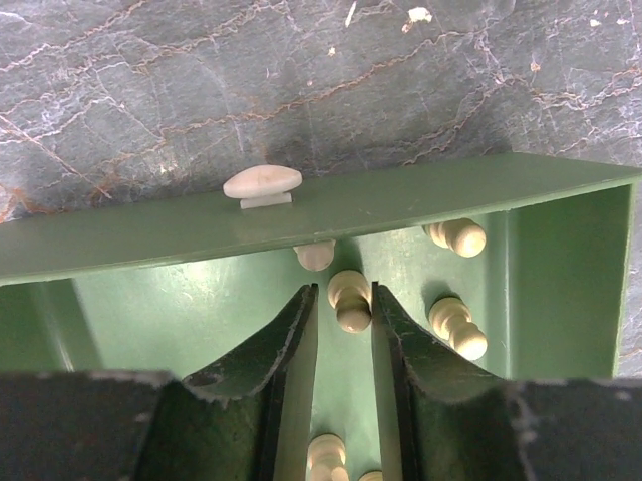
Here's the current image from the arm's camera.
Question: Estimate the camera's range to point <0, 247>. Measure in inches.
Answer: Depth: 5in.

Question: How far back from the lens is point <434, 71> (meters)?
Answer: I'd estimate 0.15m.

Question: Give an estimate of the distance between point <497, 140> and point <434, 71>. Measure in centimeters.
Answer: They're about 3cm apart.

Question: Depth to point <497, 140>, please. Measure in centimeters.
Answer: 16cm from the camera.

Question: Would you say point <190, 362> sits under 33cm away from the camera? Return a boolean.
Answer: True

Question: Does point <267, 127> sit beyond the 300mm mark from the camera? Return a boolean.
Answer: False

